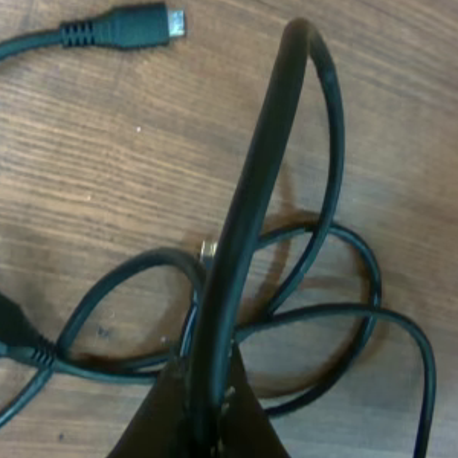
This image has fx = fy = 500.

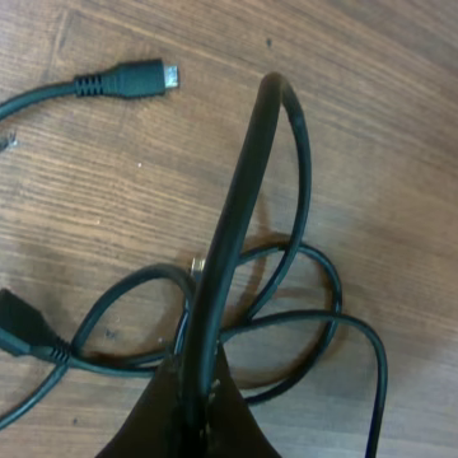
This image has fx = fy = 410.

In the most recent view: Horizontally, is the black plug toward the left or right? Left.
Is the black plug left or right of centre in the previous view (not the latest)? Left.
